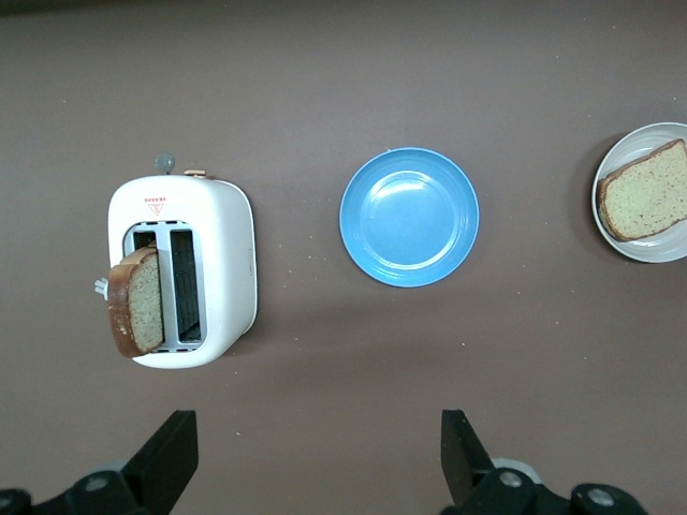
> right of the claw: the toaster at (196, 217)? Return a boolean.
False
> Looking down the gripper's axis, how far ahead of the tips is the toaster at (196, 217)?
301 mm.
